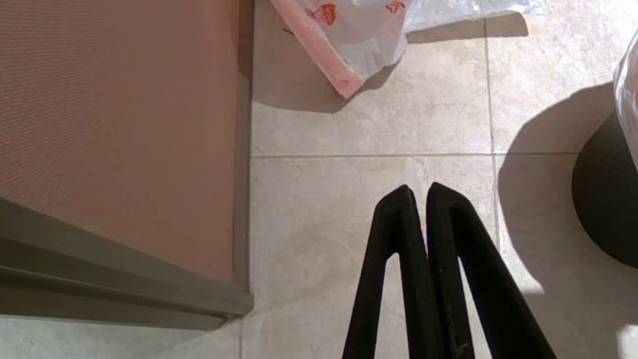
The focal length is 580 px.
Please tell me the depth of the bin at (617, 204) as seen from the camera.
From the viewpoint of this photo, the bin at (617, 204) is 22.7 inches away.
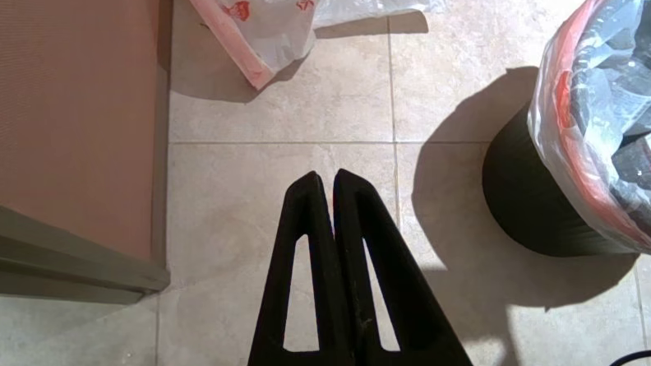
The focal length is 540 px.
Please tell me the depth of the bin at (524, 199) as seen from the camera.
From the viewpoint of this photo, the bin at (524, 199) is 24.6 inches away.
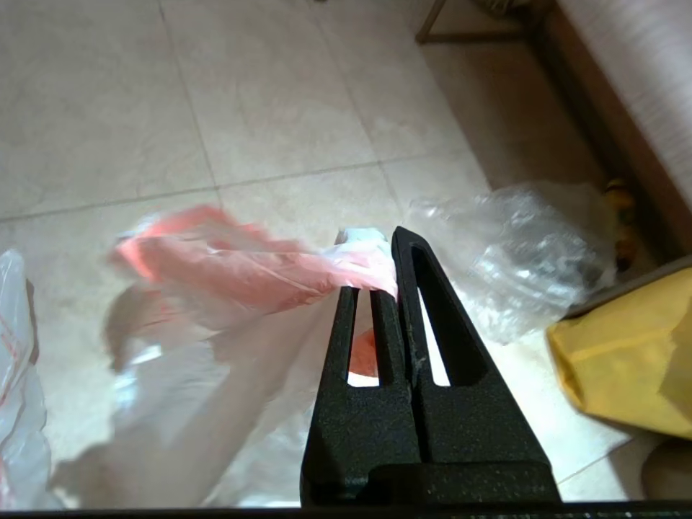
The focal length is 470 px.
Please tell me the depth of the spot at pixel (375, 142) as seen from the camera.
From the viewpoint of this photo, the spot at pixel (375, 142) is 34.8 inches away.
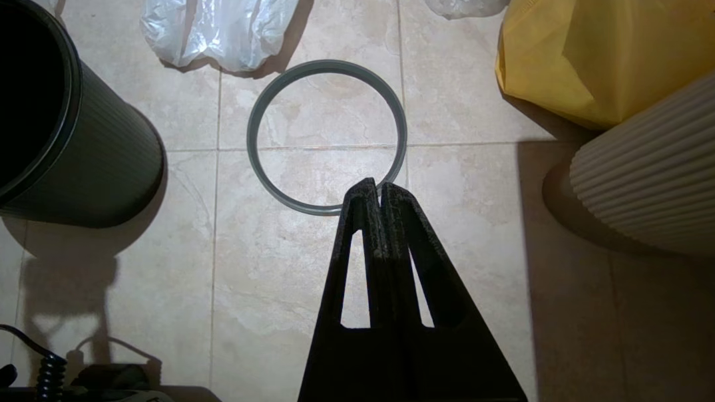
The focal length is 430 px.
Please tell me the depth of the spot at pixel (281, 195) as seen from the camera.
From the viewpoint of this photo, the spot at pixel (281, 195) is 26.7 inches away.
